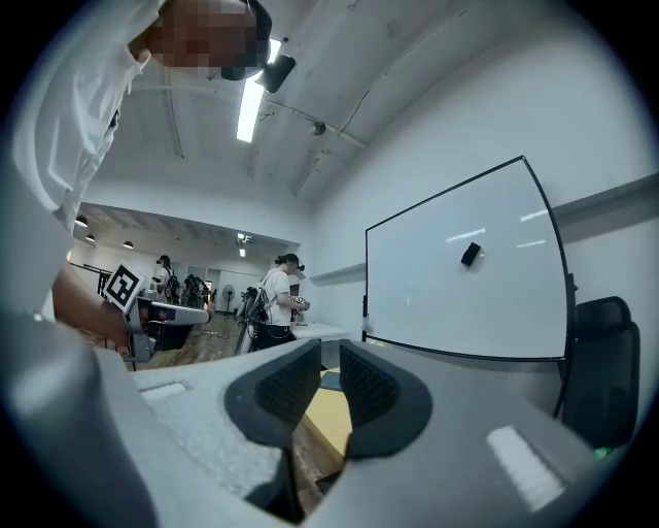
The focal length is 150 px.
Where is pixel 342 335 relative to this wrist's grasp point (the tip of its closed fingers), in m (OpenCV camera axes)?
(0.150, 0.714, 1.519)

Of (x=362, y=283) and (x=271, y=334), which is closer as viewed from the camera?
(x=271, y=334)

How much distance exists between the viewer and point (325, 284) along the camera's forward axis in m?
2.561

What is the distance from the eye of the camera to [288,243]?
3.098m

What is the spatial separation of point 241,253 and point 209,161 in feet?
9.550

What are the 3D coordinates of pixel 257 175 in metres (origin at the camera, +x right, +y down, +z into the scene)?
(-1.386, -1.744, 2.641)

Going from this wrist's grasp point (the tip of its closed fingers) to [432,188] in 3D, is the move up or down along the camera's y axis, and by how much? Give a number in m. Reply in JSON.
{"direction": "up", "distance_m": 0.643}

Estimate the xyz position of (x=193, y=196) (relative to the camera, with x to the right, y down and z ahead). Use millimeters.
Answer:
(-2450, -1244, 2147)

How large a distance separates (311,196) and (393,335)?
3038mm

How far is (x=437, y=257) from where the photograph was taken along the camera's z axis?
775 millimetres

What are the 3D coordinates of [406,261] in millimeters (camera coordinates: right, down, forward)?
(503, -27, 961)

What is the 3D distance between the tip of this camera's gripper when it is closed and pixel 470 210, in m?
0.962

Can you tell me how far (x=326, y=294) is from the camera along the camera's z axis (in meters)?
2.468

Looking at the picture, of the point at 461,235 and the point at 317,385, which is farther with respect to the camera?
the point at 461,235

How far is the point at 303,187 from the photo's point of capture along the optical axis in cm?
283.8

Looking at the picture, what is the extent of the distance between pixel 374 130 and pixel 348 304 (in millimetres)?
2266

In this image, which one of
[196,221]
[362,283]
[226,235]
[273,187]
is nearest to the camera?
[362,283]

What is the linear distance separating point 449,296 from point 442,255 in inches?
8.90

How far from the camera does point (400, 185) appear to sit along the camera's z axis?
4.232ft

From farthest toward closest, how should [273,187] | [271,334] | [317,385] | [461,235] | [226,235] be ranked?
[226,235]
[273,187]
[271,334]
[461,235]
[317,385]

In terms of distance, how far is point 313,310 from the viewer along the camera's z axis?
2.761 m

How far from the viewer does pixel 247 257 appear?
4794 mm

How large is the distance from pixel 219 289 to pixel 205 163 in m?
3.541

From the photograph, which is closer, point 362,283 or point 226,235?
point 362,283

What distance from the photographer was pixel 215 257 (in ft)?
14.083

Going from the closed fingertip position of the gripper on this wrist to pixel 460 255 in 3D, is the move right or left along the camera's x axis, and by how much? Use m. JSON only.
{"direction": "right", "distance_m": 0.677}

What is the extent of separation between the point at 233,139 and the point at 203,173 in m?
0.934
